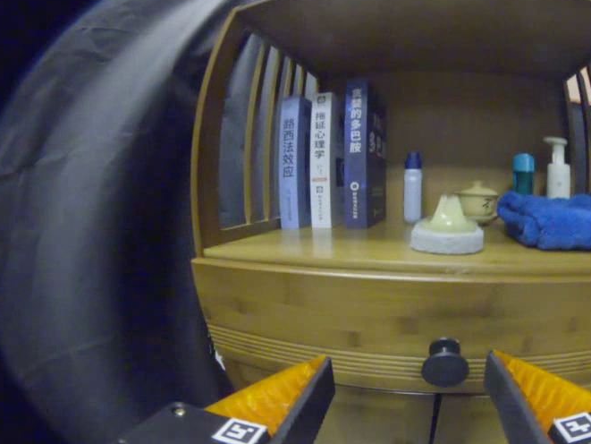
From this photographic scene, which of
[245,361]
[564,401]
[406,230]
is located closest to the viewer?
[564,401]

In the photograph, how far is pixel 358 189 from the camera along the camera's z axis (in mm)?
425

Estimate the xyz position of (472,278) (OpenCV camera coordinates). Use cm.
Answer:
(13.2, 4.9, 18.8)

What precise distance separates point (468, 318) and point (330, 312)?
116 mm

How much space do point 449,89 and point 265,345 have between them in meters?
0.606

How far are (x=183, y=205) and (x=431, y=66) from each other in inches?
26.40

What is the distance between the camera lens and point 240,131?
0.753 m

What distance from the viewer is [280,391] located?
108 mm

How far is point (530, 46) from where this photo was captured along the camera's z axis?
0.287m

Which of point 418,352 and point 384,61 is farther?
point 384,61

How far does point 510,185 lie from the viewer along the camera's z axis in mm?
449

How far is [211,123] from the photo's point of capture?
0.329 meters

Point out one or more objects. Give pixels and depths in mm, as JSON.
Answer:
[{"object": "folded blue towel", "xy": [576, 222], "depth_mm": 189}, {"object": "white pump bottle", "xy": [558, 169], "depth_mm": 336}, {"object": "wooden cabinet", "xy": [225, 183], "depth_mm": 748}, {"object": "small white bottle", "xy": [412, 187], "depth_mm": 451}, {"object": "small lidded cup", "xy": [478, 202], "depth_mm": 389}, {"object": "countertop", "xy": [368, 253], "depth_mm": 267}]

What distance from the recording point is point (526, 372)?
0.271 feet

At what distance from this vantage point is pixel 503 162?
1.483ft

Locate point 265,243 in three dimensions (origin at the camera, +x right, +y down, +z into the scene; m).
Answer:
(-0.037, 0.029, 0.355)

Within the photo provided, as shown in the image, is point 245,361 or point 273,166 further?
point 273,166

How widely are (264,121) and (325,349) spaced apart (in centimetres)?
37.6
